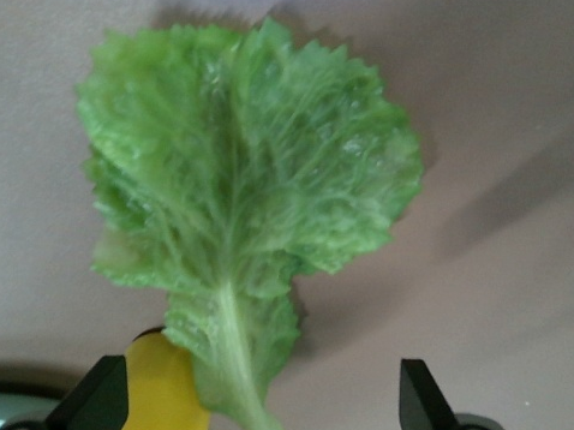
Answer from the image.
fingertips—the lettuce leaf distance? 2.3 inches
